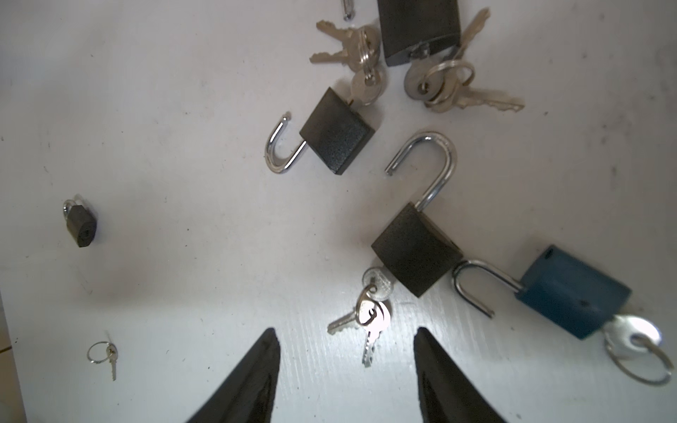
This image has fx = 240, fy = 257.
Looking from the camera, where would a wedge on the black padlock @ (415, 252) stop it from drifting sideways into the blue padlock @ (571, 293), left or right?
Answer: right
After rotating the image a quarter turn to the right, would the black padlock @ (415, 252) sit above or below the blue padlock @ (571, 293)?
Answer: above
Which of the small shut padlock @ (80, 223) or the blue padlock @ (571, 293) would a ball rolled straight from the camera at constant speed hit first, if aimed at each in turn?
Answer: the blue padlock
